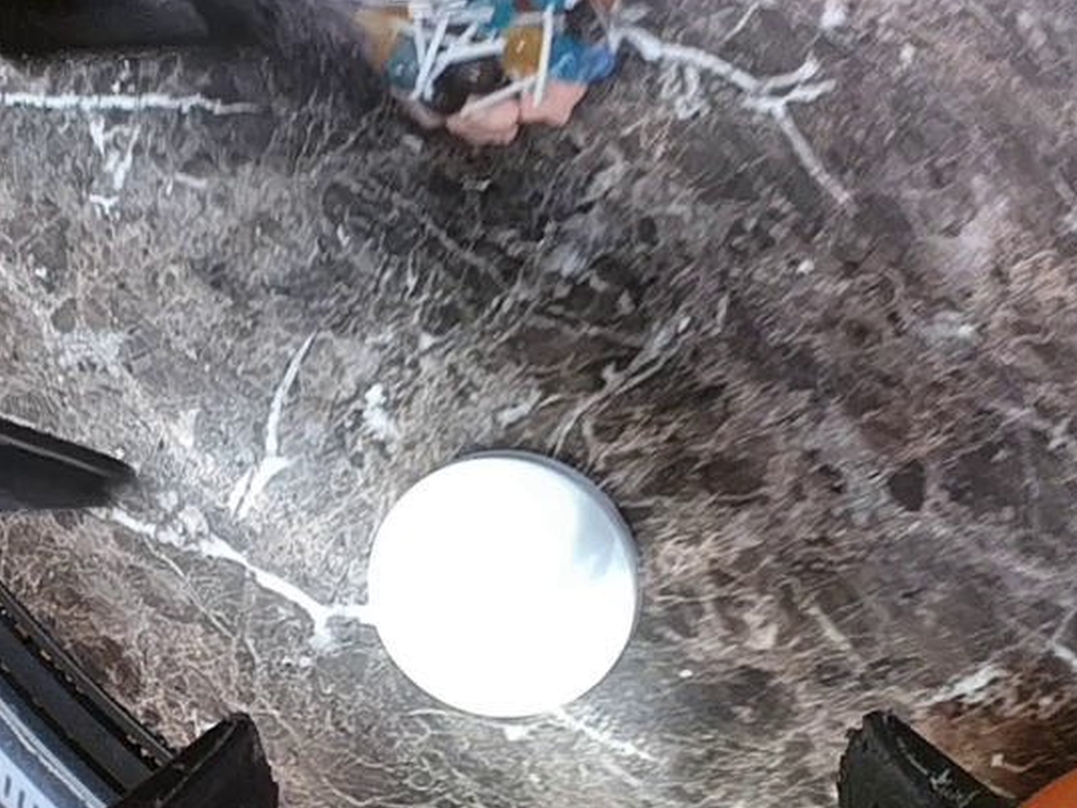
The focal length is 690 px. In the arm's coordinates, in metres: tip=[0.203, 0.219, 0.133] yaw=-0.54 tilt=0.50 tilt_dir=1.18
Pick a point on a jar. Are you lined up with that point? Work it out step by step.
Jar: at (482, 27)
Where the gripper would land: (588, 602)
Gap right in the image: about -0.027 m
Gap up in the image: about 0.167 m
Image right, in the arm's axes = (cos(yaw), sin(yaw)) = (cos(-0.54), sin(-0.54)) = (0.858, -0.514)
Image up, in the arm's axes = (-sin(yaw), cos(yaw)) = (0.514, 0.858)
Move = gap right * image right + gap up * image up = -0.027 * (0.858, -0.514) + 0.167 * (0.514, 0.858) = (0.063, 0.157) m
Target = tip + move = (0.203, 0.219) + (0.063, 0.157) = (0.266, 0.376) m
Length of the move = sqrt(0.063^2 + 0.157^2) = 0.169 m
Lined up (within 0.02 m)? 0.169 >= 0.02, so no
